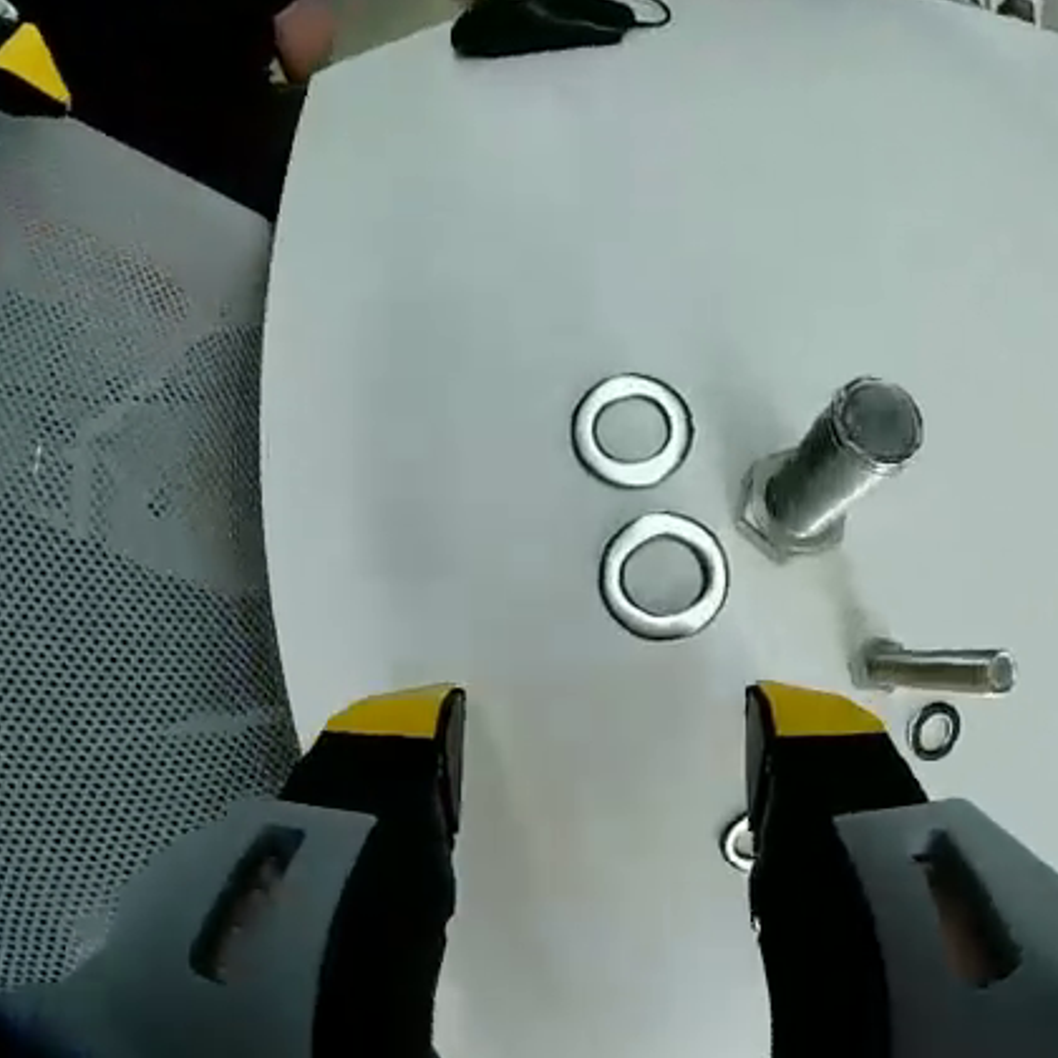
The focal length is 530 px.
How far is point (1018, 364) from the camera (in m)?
0.15
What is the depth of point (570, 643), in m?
0.14
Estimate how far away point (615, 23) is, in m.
0.24
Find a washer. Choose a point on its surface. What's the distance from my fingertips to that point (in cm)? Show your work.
Where the fingertips would meet: pixel (624, 675), depth ≈ 12.8 cm
Washer: pixel (618, 472), depth ≈ 15.7 cm
Forward = object depth − fingertip depth = 15.7 − 12.8 = 2.9 cm
Right of the fingertips ≈ 0.0 cm
Down from the fingertips ≈ -5.1 cm
Total distance = √(forward² + right² + down²) = √(2.9² + 0.0² + (-5.1)²) = 5.9 cm
